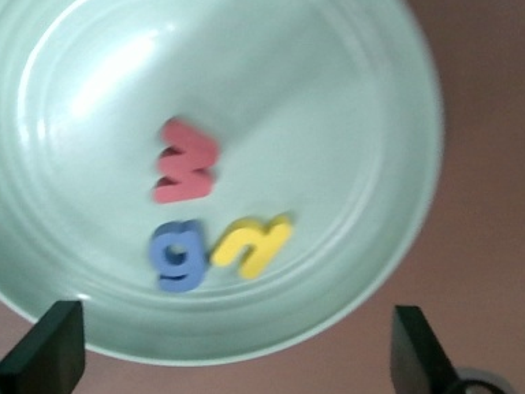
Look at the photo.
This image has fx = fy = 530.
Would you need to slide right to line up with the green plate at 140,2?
no
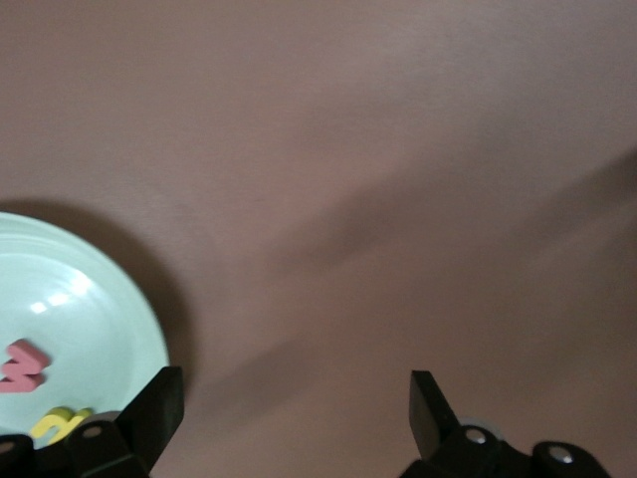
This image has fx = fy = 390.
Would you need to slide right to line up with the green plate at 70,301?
no
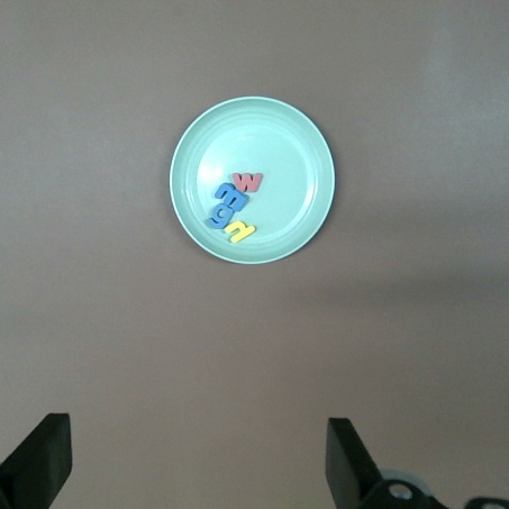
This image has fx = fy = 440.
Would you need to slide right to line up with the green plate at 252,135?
yes
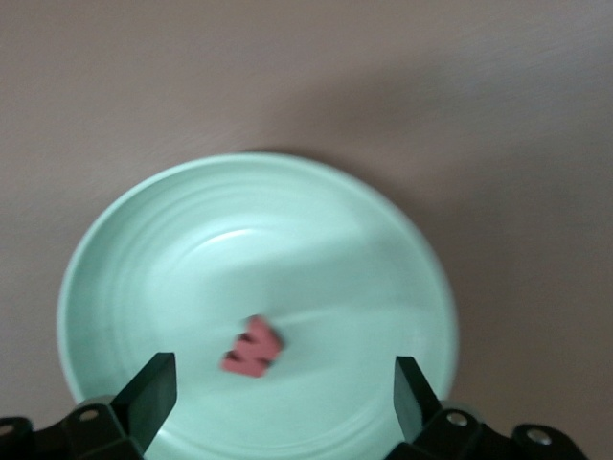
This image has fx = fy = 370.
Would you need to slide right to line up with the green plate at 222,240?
no
